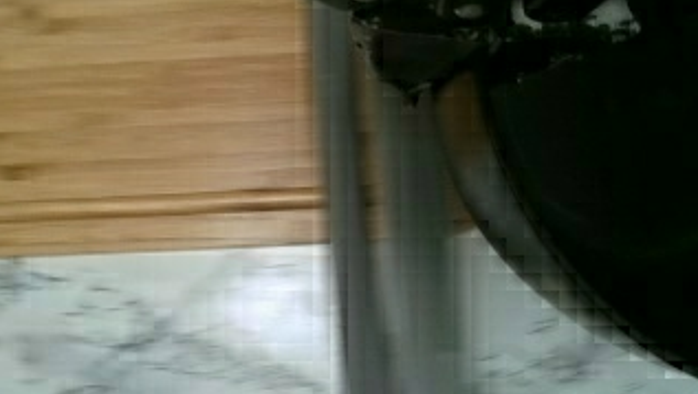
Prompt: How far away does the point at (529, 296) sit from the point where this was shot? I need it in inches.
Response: 11.9 in

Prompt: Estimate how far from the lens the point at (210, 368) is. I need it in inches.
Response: 11.9 in

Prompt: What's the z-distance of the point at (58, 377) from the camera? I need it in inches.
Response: 11.9 in

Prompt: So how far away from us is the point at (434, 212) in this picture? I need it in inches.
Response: 11.9 in

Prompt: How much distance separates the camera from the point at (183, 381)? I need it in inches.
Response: 11.9 in

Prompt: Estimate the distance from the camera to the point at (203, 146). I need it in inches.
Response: 11.9 in

